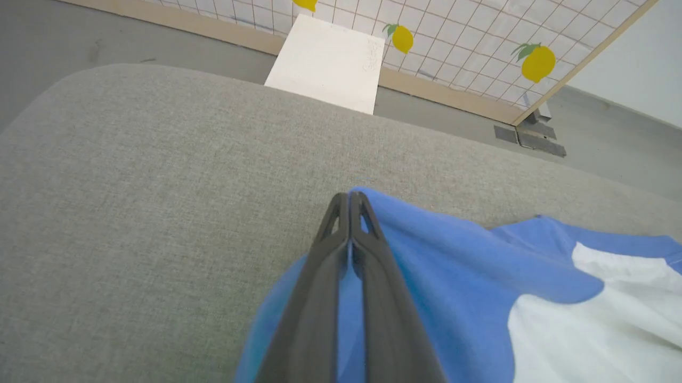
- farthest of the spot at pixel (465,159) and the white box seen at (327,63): the white box seen at (327,63)
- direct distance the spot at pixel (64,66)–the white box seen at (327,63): 682 millimeters
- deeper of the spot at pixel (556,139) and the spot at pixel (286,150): the spot at pixel (556,139)
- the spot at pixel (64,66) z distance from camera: 628 millimeters
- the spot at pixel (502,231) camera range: 194 millimeters
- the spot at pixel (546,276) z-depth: 175 millimeters
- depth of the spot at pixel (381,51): 622 millimeters
